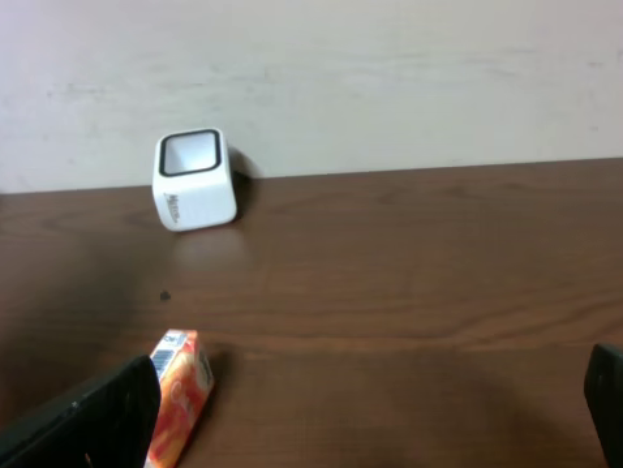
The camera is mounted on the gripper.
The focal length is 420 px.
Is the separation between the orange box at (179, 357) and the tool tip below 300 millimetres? Yes
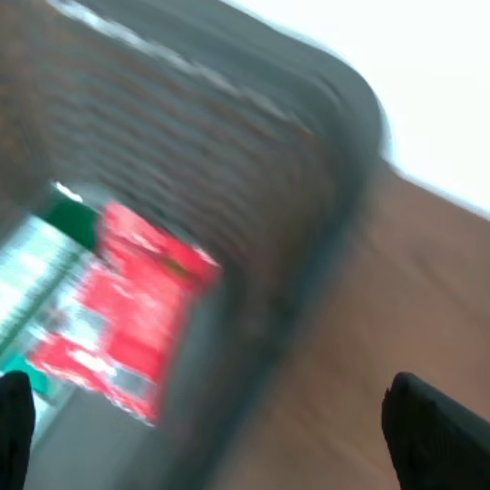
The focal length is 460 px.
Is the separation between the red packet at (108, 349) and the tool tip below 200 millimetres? No
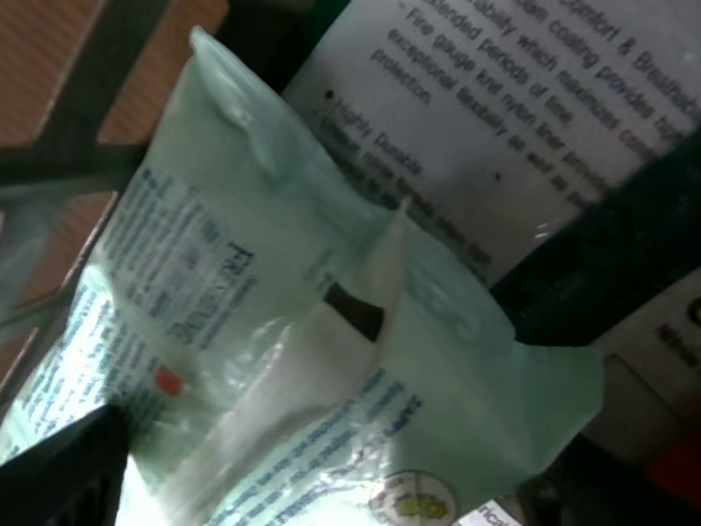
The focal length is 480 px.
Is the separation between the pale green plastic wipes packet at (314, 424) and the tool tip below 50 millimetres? Yes
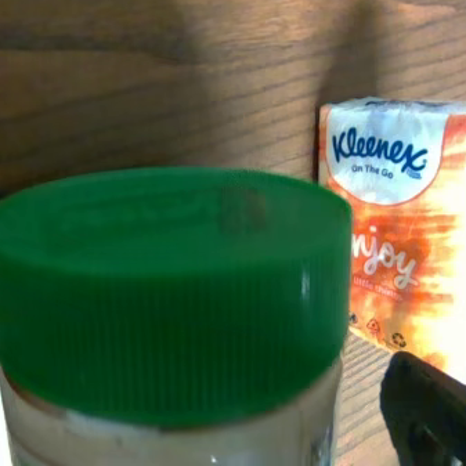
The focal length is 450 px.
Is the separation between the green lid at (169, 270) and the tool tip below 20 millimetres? No
